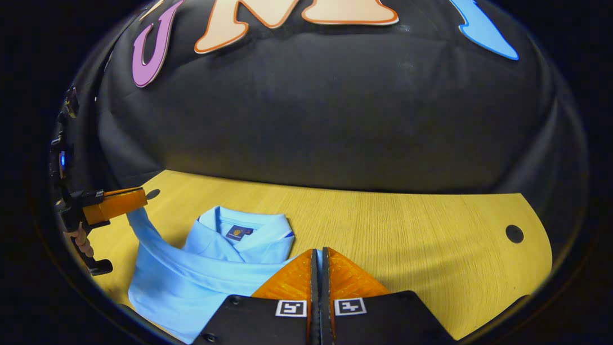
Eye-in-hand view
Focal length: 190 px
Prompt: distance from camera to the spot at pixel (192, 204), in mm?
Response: Approximately 339 millimetres.

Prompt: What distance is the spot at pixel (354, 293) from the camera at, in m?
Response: Estimated at 0.073 metres.

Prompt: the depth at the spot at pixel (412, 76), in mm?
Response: It's 193 millimetres away.

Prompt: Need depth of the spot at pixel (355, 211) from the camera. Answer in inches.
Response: Maybe 11.5 inches.

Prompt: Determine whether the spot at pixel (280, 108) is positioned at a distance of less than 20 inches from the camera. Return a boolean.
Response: True

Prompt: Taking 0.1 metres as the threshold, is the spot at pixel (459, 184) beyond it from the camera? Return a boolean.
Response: True

